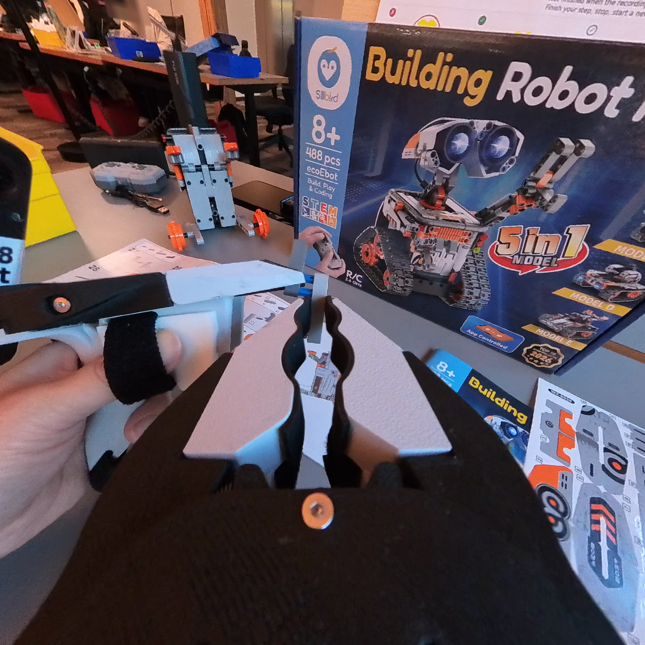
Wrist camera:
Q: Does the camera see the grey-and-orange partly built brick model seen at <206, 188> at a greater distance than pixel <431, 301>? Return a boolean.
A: true
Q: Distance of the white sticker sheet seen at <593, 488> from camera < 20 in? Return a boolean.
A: true
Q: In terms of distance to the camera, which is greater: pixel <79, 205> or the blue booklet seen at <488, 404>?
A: pixel <79, 205>
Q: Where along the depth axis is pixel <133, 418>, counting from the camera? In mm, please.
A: 140 mm
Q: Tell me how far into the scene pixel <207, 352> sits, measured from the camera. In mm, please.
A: 131 mm
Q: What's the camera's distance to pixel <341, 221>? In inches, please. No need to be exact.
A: 12 in
